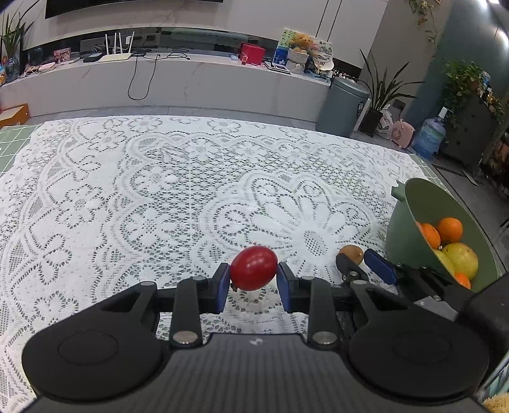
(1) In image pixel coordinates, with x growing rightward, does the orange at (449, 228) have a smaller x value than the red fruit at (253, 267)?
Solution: no
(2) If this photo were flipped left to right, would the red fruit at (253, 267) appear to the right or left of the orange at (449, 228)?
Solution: right
